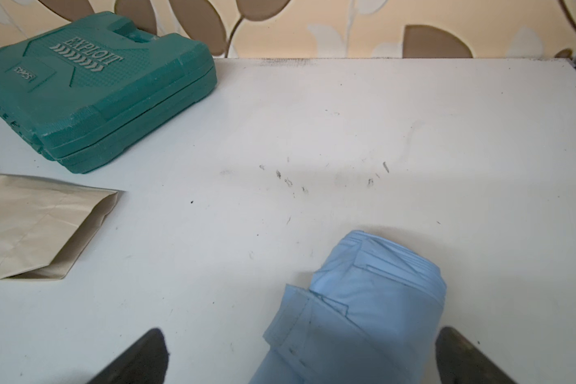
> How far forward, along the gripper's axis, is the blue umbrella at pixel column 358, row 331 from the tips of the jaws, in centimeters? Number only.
2.4
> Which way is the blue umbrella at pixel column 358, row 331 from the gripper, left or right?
right
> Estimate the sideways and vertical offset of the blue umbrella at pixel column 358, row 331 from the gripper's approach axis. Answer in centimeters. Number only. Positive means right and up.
2.7, -2.5
